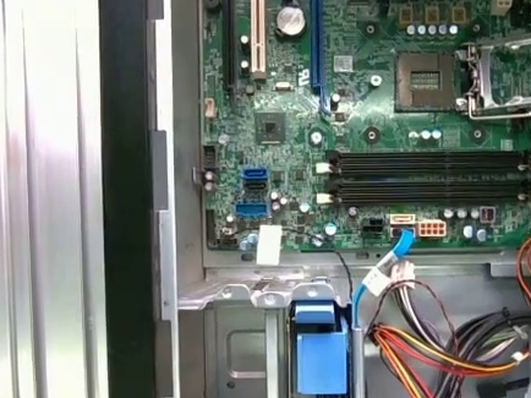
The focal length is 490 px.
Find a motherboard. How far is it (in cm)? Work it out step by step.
Location: (357, 124)
Endpoints: (202, 100), (530, 100)
Size in pixels = 530 - 202 = 328 px
Physical size: about 22.7 cm
Depth = focal length * physical size / size in pixels = 490 * 22.7 / 328 = 33.9 cm
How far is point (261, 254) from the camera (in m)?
0.287
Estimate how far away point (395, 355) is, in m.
0.304
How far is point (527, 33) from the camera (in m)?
0.331
